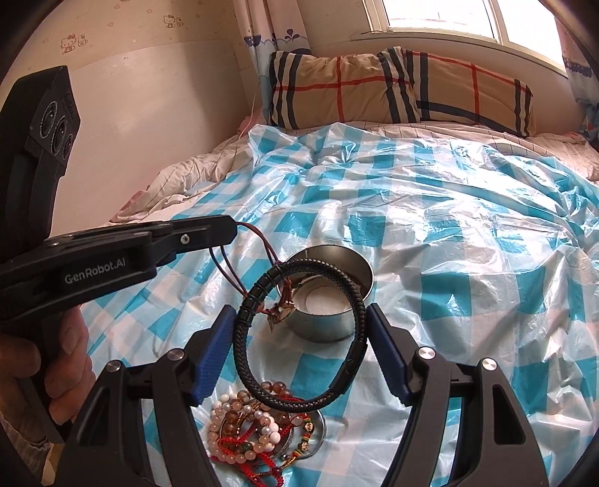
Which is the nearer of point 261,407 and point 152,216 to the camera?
point 261,407

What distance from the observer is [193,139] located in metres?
0.884

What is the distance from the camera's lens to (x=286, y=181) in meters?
0.541

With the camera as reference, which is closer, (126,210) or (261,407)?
(261,407)

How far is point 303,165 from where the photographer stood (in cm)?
64.9

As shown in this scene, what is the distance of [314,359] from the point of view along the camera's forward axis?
0.202 metres

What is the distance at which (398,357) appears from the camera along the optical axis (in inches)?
2.81

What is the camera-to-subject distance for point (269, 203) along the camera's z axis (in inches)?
18.31

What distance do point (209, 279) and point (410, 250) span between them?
0.267 m

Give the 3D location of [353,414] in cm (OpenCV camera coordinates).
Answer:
(4.2, 13.1, 14.9)

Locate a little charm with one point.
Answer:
(278, 312)

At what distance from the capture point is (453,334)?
0.550 ft

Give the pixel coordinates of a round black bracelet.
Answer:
[299,333]

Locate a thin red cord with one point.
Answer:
[262,241]

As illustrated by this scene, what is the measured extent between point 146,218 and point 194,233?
1.717 feet

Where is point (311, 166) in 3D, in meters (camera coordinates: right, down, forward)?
(0.032, -0.249, 0.646)

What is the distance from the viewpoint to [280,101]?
2.765ft

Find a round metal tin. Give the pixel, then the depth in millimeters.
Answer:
(329, 321), 195 millimeters

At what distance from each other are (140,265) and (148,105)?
982mm

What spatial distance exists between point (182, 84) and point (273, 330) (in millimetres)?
1101

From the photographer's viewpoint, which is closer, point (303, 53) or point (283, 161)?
point (283, 161)
